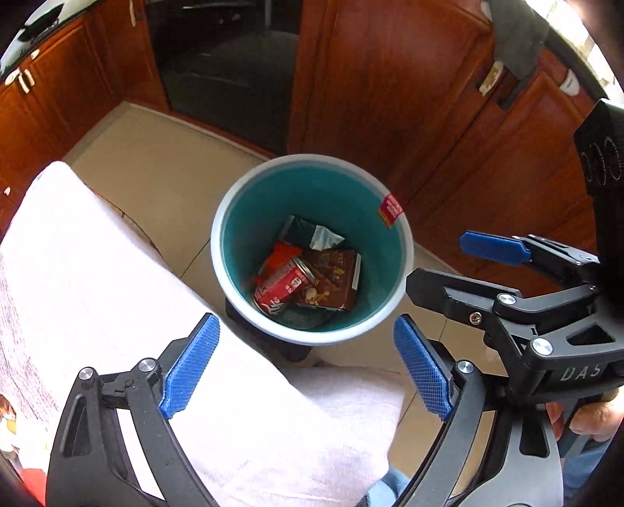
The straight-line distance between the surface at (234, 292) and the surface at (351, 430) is 6.6 inches.
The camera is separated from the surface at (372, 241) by 14.0 inches.
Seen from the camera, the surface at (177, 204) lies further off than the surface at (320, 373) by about 15.6 inches.
